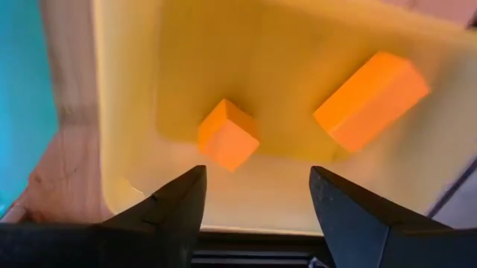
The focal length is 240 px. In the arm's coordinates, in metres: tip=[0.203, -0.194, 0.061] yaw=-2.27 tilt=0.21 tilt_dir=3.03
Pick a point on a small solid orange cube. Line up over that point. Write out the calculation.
Small solid orange cube: at (226, 135)
Spot straight below the gripper: (245, 121)
Error right in the picture ≈ -0.013 m
Error up in the picture ≈ -0.006 m
Picture right, in the arm's axes = (cos(yaw), sin(yaw)) = (cos(-2.27), sin(-2.27)) = (-0.644, -0.765)
Picture up, in the arm's axes = (-sin(yaw), cos(yaw)) = (0.765, -0.644)
Move = error right × picture right + error up × picture up = -0.013 × (-0.644, -0.765) + (-0.006) × (0.765, -0.644) = (0.004, 0.014) m
New position = tip + move = (0.203, -0.194) + (0.004, 0.014) = (0.207, -0.180) m
Distance to move = √(0.004² + 0.014²) = 0.015 m
Lined up to begin with (within 0.02 m)? 0.015 < 0.02, so yes
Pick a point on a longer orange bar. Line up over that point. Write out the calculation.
Longer orange bar: at (370, 100)
Spot straight below the gripper: (245, 121)
Error right in the picture ≈ 0.077 m
Error up in the picture ≈ 0.015 m
Picture right, in the arm's axes = (cos(yaw), sin(yaw)) = (cos(-2.27), sin(-2.27)) = (-0.644, -0.765)
Picture up, in the arm's axes = (-sin(yaw), cos(yaw)) = (0.765, -0.644)
Move = error right × picture right + error up × picture up = 0.077 × (-0.644, -0.765) + 0.015 × (0.765, -0.644) = (-0.038, -0.069) m
New position = tip + move = (0.203, -0.194) + (-0.038, -0.069) = (0.165, -0.263) m
Distance to move = √((-0.038)² + (-0.069)²) = 0.079 m
Lined up to begin with (within 0.02 m)? 0.079 ≥ 0.02, so no
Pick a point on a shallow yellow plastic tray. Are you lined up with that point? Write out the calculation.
Shallow yellow plastic tray: at (134, 88)
Spot straight below the gripper: (245, 121)
Error right in the picture ≈ -0.073 m
Error up in the picture ≈ 0.020 m
Picture right, in the arm's axes = (cos(yaw), sin(yaw)) = (cos(-2.27), sin(-2.27)) = (-0.644, -0.765)
Picture up, in the arm's axes = (-sin(yaw), cos(yaw)) = (0.765, -0.644)
Move = error right × picture right + error up × picture up = -0.073 × (-0.644, -0.765) + 0.020 × (0.765, -0.644) = (0.062, 0.043) m
New position = tip + move = (0.203, -0.194) + (0.062, 0.043) = (0.265, -0.151) m
Distance to move = √(0.062² + 0.043²) = 0.075 m
Lined up (within 0.02 m)? 0.075 ≥ 0.02, so no
